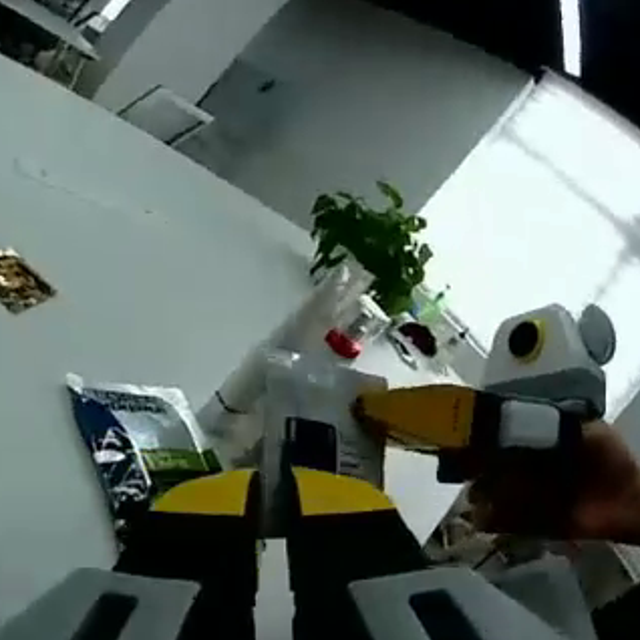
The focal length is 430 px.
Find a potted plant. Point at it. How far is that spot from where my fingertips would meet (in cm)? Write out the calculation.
Where the fingertips would meet: pixel (261, 440), depth ≈ 12.4 cm
Potted plant: pixel (361, 232), depth ≈ 108.5 cm
Ahead = object depth - fingertip depth = 108.5 - 12.4 = 96.1 cm
Right of the fingertips ≈ 24.0 cm
Down from the fingertips ≈ -16.5 cm
Straight-line distance = sqrt(ahead^2 + right^2 + down^2) = sqrt(96.1^2 + 24.0^2 + (-16.5)^2) = 100.4 cm
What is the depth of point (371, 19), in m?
3.105
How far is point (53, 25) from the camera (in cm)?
204.8
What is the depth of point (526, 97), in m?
2.390
